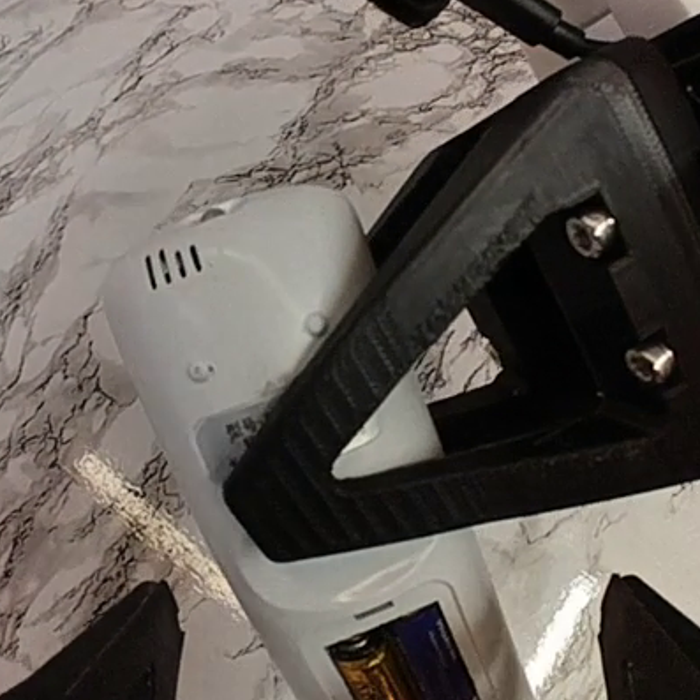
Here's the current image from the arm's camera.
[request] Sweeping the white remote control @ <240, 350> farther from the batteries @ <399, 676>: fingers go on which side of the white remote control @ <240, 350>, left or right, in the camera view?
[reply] Right.
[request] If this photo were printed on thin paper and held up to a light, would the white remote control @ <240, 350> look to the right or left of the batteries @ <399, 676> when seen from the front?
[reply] Left.
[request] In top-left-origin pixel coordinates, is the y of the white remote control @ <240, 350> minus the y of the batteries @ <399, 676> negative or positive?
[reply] Negative.
